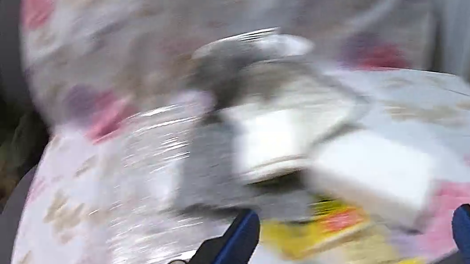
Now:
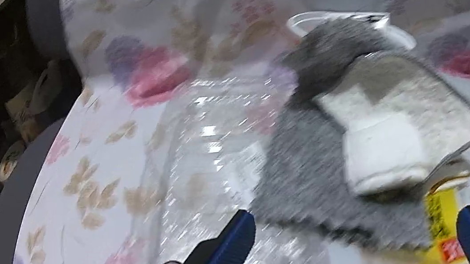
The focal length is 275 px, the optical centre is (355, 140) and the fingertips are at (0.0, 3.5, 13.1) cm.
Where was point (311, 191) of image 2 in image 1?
[206, 184]
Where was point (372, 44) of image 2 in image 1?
[249, 57]
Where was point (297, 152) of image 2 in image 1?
[200, 156]
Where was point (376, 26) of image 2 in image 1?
[255, 41]
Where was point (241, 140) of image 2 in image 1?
[168, 155]
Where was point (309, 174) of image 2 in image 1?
[206, 171]
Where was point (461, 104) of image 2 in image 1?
[338, 94]
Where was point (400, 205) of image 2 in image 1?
[289, 188]
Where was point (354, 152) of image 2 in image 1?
[242, 149]
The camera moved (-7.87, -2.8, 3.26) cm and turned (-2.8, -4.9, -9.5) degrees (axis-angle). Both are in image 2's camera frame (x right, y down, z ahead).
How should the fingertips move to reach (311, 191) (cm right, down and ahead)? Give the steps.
Same point in image 1: (206, 184)
Lens distortion: too large to triangulate
Depth by eye ≈ 18.0 cm
Right of the camera = (x − centre x) × depth ÷ focal length = (311 − 355) × 18.0 ÷ 275 = -2.9 cm
Down from the camera = (y − centre y) × depth ÷ focal length = (191 − 140) × 18.0 ÷ 275 = 3.3 cm
From the fingertips = (right, down, depth) − fingertips = (-2.9, 3.3, 18.0) − (0.0, 3.5, 13.1) = (-2.9, -0.2, 4.9) cm
Would closing now pinch that exact spot? no
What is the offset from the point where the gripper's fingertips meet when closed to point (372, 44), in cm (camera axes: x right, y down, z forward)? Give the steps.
Same point in image 1: (249, 57)
Lens distortion: too large to triangulate
Depth by eye ≈ 22.3 cm
Right of the camera ≈ 1.5 cm
Down from the camera ≈ -8.1 cm
From the fingertips = (right, down, depth) − fingertips = (1.5, -8.1, 22.3) − (0.0, 3.5, 13.1) = (1.5, -11.6, 9.2) cm
Would closing now pinch that exact spot? no
